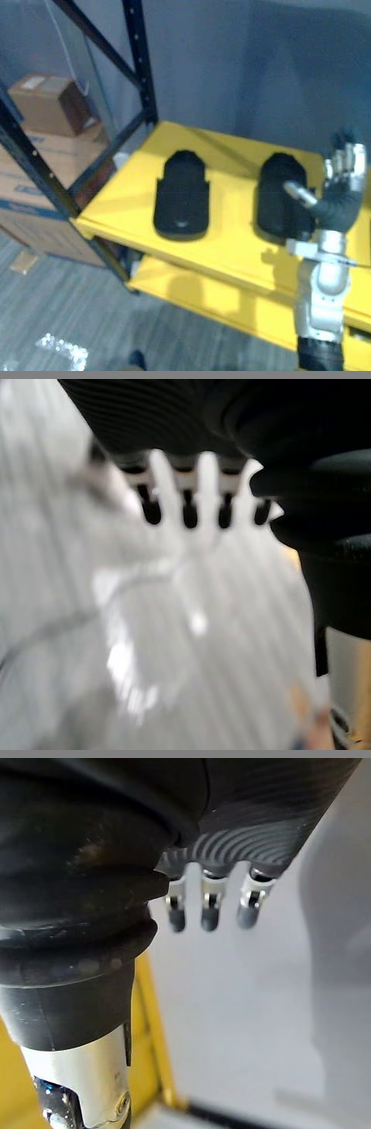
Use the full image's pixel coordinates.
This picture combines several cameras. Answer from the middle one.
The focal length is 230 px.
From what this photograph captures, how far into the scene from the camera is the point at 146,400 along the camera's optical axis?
0.238 ft

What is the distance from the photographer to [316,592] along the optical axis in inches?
2.40

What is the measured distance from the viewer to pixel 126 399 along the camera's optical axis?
73 mm

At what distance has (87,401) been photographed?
2.92 inches

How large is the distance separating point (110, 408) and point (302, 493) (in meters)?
0.064

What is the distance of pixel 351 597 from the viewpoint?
5.3 centimetres

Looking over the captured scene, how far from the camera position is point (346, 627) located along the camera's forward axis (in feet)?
0.197

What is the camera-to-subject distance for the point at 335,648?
0.218ft

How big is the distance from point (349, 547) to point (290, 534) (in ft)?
0.049

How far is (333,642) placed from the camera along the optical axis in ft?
0.214

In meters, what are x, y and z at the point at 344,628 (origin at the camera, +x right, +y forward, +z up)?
(0.044, 0.061, -0.018)

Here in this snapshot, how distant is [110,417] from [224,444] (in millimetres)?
44

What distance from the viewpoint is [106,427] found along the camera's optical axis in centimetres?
8.5

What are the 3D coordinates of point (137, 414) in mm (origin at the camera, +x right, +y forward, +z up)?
(-15, 78, 48)

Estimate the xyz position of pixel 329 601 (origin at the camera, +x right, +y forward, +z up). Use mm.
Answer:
(37, 57, -9)

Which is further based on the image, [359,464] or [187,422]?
[187,422]

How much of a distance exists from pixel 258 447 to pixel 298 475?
17 millimetres

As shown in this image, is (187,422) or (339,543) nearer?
(339,543)

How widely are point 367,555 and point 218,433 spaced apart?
0.057 metres
